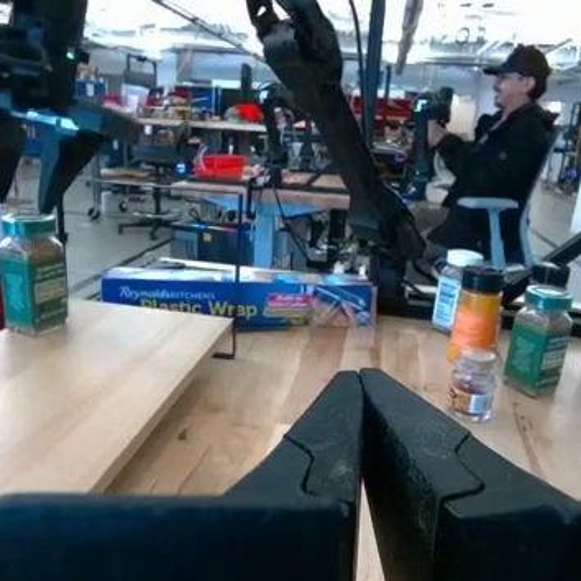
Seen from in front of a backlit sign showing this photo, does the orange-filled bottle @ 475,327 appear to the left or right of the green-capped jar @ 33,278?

right

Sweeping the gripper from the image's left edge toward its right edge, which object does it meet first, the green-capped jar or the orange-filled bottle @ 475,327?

the green-capped jar

